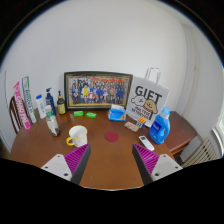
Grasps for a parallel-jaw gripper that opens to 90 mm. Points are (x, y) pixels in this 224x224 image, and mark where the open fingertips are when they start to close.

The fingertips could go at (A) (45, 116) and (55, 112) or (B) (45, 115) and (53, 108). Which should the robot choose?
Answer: B

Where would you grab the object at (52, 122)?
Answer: [[44, 115], [54, 108]]

